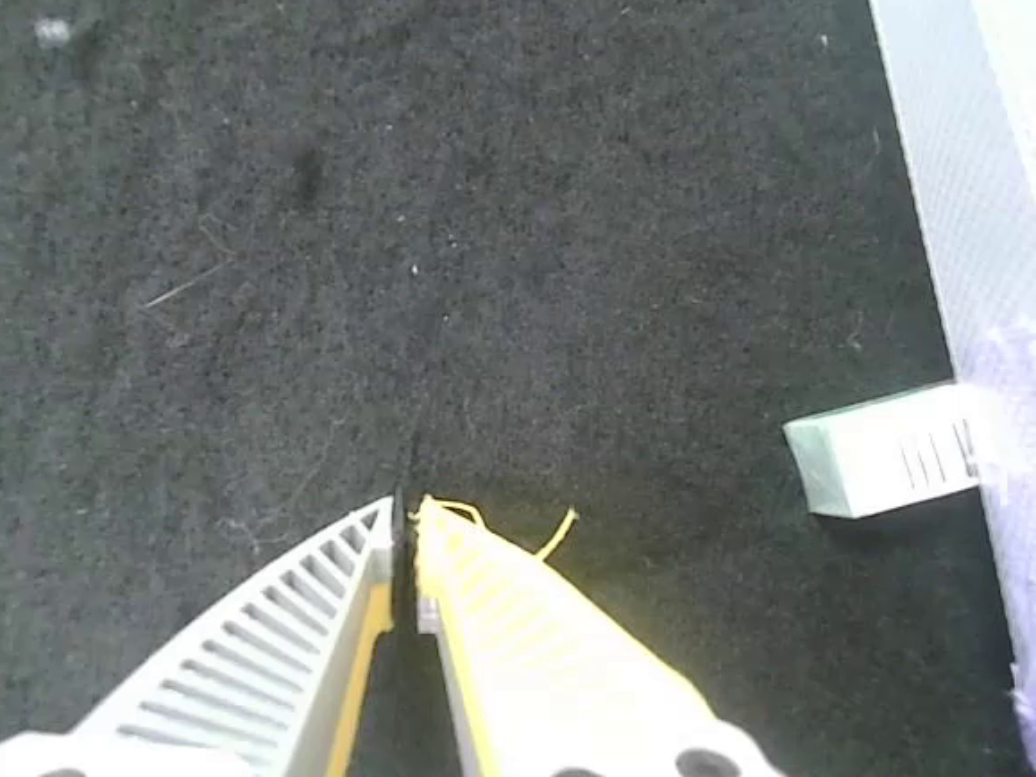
How much jaw opening does the pale block at <884, 452> require?
Answer: 0.7 inches
In this picture, how far from the camera is the pale block at <884, 452>?
Answer: 5.7 inches
